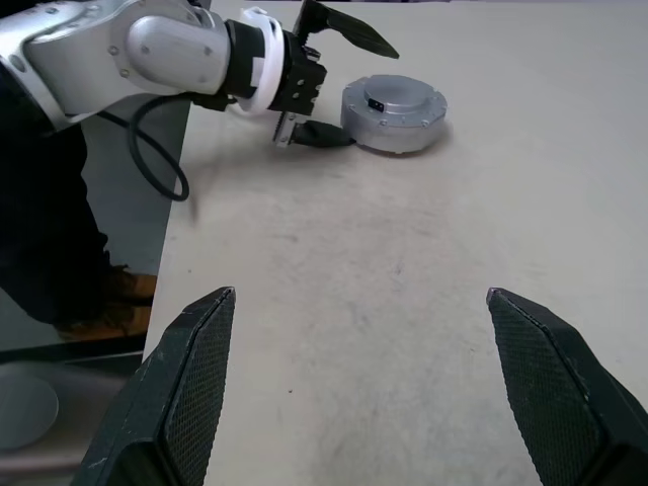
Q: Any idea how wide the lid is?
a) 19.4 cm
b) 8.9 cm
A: b
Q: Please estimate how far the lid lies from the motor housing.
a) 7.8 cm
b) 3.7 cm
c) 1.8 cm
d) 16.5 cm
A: b
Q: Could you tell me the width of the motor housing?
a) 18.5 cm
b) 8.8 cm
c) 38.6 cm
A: b
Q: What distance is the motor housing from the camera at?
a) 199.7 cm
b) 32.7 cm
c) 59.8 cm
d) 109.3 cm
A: b
